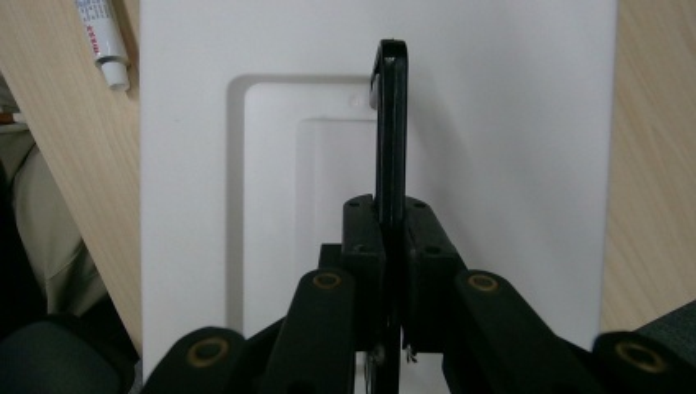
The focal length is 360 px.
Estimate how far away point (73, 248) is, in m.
0.337
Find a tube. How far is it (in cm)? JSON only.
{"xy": [102, 40], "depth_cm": 24.6}
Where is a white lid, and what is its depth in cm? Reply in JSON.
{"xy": [511, 123], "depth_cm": 17.0}
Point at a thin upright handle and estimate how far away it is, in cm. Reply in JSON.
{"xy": [391, 123], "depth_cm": 8.7}
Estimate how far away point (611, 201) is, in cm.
27.3
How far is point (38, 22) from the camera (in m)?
0.264
